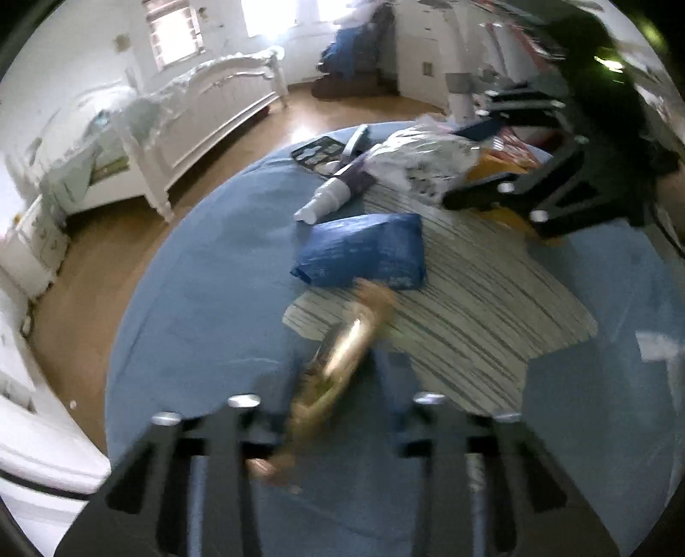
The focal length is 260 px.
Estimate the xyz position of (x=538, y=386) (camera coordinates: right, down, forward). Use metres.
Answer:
(0.110, 0.055, 0.105)

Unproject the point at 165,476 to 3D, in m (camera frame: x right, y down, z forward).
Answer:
(-0.044, 0.049, 0.043)

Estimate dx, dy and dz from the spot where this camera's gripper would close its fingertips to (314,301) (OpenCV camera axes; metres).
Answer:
(-0.012, -0.026, 0.012)

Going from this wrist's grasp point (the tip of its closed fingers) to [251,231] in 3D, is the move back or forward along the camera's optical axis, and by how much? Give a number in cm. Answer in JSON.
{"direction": "forward", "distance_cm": 4.9}

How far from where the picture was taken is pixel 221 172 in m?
1.464

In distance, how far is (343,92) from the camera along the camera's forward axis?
7.077ft

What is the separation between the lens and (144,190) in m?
1.002

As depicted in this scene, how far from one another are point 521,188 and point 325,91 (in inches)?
112.71

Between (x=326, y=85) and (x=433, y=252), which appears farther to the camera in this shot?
(x=326, y=85)

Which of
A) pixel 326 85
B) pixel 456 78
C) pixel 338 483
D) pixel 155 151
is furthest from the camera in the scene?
pixel 326 85

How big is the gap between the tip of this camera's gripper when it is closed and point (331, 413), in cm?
3.2

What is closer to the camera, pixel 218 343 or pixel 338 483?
pixel 338 483

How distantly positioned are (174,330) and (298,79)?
146.73 inches

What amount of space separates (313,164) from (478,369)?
0.684ft

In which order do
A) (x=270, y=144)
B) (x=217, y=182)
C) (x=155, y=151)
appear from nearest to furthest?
(x=155, y=151) → (x=217, y=182) → (x=270, y=144)

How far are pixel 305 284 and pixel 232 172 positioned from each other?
1.589 meters

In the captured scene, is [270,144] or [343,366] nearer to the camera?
[343,366]

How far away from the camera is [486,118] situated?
0.474 ft

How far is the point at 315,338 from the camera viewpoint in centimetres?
13.0

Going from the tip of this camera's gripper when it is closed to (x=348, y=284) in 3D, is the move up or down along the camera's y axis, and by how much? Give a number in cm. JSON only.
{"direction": "up", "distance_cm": 3.5}

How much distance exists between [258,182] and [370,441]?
0.704 ft

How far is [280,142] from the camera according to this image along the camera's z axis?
5.369 feet

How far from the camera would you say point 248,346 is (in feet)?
0.423

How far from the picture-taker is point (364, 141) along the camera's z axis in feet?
0.794

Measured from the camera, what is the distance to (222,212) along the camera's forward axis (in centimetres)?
19.7

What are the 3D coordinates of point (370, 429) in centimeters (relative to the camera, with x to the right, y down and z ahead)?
(1.5, 6.3, 10.3)

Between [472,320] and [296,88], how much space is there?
372.0 centimetres
